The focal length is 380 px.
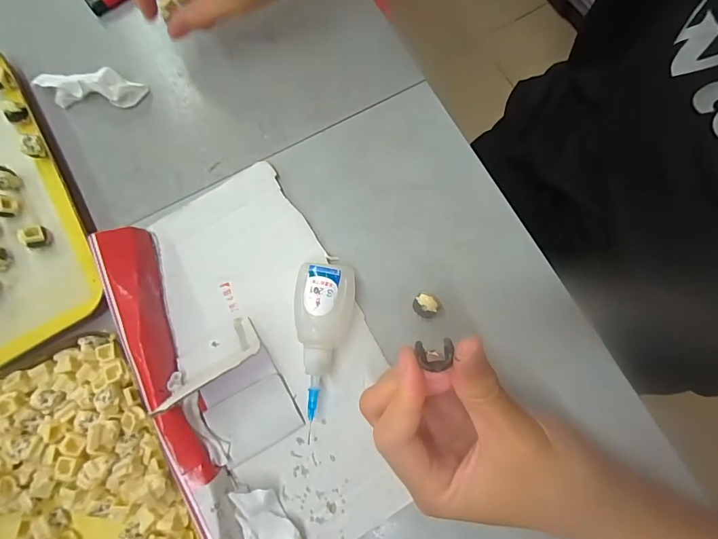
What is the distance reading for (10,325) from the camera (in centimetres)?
25.9

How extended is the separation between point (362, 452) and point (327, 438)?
0.90 inches

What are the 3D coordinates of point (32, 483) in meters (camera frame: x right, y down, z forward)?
(-0.189, 0.124, 0.222)

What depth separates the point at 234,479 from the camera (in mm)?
230

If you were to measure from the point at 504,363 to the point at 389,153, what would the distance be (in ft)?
0.535

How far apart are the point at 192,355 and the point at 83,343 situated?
0.065 metres

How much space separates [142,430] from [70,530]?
0.219 feet

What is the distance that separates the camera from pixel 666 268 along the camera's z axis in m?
0.320

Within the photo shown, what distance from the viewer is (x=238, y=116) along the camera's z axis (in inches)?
11.52

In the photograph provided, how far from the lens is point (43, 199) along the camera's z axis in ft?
0.896

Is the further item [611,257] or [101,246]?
[611,257]

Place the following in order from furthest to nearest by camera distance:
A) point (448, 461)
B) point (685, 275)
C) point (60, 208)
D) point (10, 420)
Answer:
point (685, 275)
point (60, 208)
point (10, 420)
point (448, 461)

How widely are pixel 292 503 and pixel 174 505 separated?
6.6 cm

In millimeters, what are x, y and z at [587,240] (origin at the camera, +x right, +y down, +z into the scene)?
(207, -26, 348)

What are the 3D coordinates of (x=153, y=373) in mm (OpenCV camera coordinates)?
(-118, 60, 220)

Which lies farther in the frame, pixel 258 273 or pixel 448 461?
pixel 258 273

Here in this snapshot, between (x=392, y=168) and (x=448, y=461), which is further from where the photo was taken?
(x=392, y=168)

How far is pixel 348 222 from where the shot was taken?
0.266 m

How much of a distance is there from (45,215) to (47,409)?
0.133m

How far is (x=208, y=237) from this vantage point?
26.5 centimetres

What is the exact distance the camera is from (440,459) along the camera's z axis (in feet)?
0.582

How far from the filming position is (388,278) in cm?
25.9

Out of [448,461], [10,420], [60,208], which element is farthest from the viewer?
[60,208]
